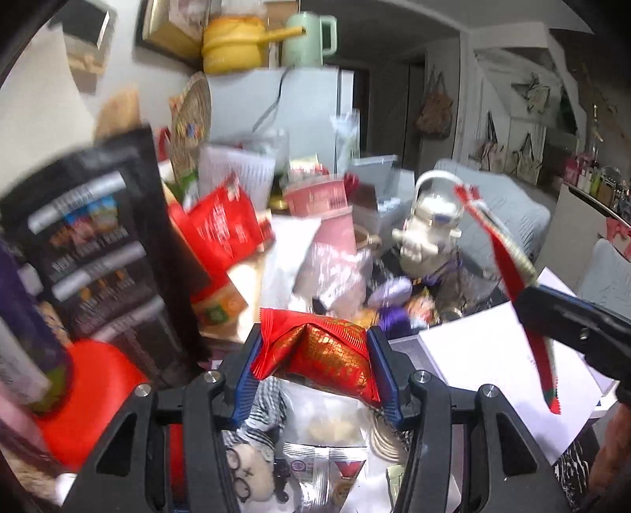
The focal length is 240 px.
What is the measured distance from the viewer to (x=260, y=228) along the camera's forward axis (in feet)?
0.99

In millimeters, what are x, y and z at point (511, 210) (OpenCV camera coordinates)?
(477, -136, 432)

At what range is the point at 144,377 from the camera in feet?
0.39

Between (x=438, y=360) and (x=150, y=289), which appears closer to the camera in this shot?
(x=150, y=289)

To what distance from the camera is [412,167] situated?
2509 millimetres

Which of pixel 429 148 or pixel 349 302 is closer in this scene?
pixel 349 302

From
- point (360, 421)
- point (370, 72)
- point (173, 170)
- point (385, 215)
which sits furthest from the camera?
point (370, 72)

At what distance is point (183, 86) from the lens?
0.56 meters

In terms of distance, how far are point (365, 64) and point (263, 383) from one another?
400.5 centimetres

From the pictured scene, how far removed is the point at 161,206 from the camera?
0.15 meters

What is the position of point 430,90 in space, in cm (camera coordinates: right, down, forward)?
(108.2, -165.4, 162.3)

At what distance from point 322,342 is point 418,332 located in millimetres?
197

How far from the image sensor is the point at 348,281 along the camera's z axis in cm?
22.7

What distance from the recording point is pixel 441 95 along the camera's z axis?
4.824 feet

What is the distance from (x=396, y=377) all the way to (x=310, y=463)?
135 millimetres

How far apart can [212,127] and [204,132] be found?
29.4cm

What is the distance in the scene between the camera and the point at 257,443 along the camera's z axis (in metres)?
0.15

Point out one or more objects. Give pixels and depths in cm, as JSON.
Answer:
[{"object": "white box", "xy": [508, 362], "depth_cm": 18.9}, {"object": "red-gold foil packet", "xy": [327, 351], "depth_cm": 9.6}]
